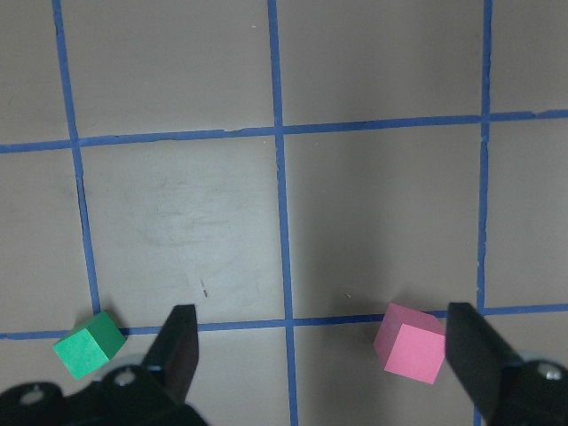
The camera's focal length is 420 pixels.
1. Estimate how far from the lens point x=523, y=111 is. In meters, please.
0.475 m
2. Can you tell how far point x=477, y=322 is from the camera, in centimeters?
12.5 cm
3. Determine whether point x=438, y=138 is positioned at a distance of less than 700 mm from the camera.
Yes
